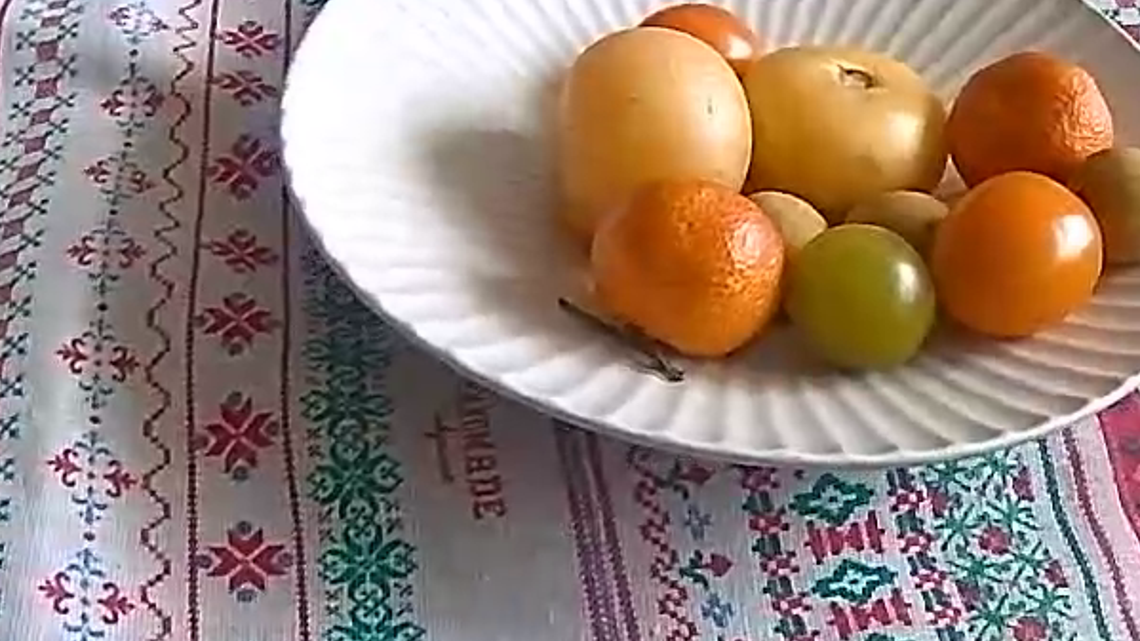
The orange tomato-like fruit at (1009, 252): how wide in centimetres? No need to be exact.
4 cm
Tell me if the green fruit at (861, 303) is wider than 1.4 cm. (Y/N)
Y
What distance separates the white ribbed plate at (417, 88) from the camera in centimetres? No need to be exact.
32 cm
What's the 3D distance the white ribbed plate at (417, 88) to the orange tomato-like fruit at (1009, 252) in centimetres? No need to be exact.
14 cm
